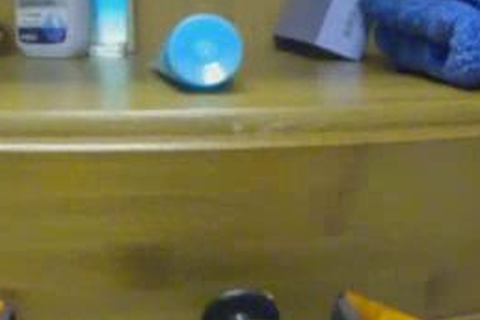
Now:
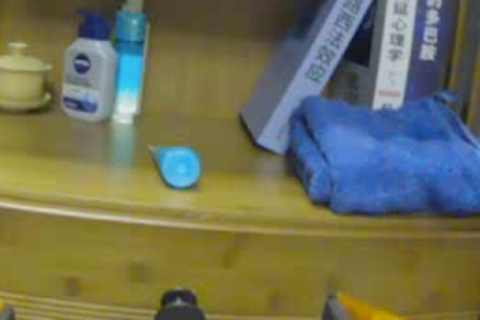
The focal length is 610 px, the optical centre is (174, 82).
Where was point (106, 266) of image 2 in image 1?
[74, 258]
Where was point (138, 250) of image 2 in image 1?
[137, 213]
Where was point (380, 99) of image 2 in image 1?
out of view
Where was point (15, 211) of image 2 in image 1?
out of view
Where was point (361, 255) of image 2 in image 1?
out of view
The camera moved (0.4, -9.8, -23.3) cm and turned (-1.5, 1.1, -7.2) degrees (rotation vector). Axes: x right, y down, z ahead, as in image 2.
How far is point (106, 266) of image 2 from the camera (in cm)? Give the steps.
In image 1: (74, 258)
Lens distortion: too large to triangulate
Depth by eye ≈ 43.1 cm
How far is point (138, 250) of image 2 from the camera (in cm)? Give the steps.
In image 1: (137, 213)
Lens distortion: too large to triangulate
Depth by eye ≈ 43.0 cm
